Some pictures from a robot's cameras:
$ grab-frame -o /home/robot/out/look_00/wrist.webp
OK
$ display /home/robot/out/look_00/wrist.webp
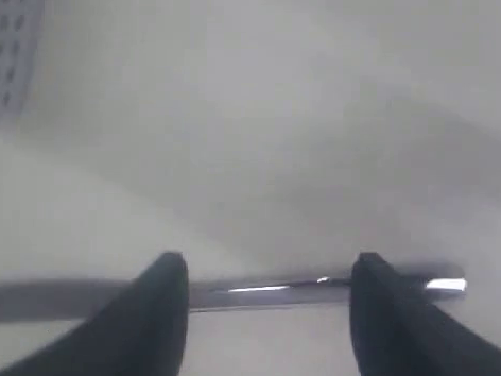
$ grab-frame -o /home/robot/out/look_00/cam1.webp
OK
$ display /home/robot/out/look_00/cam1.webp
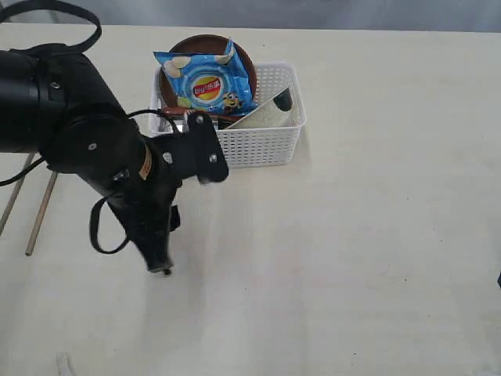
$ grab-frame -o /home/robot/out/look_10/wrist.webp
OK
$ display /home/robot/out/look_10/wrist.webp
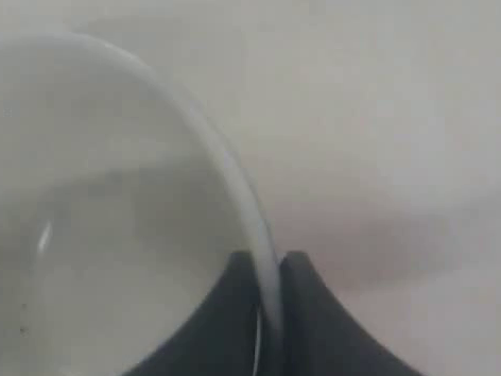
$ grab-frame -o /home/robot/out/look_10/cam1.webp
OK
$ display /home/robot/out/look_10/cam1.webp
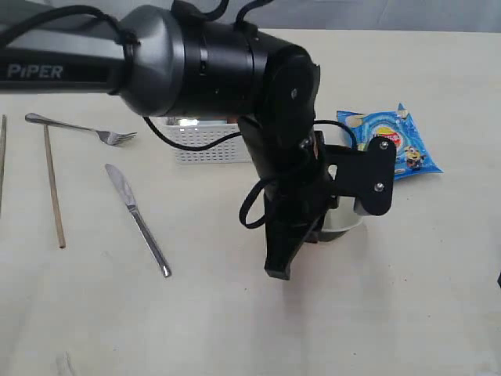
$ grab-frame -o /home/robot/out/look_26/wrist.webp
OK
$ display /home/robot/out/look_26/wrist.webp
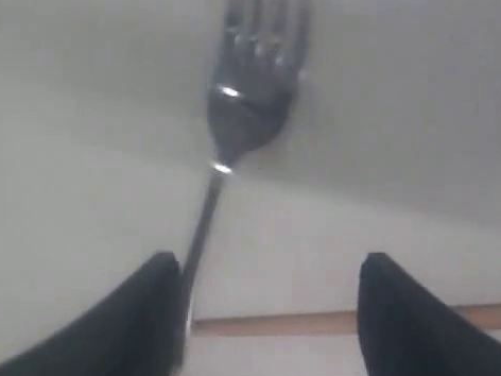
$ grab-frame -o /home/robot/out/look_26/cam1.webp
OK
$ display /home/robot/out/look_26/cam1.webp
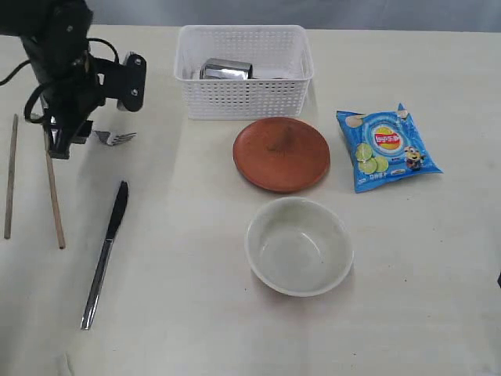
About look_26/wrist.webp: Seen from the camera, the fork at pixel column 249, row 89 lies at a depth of 16.9 cm.
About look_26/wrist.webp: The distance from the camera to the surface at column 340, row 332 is 21.4 cm.
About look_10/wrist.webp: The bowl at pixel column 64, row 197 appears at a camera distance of 16.5 cm.
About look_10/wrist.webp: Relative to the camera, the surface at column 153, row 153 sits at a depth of 16.0 cm.
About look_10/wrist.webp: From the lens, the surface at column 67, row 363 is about 16.3 cm away.
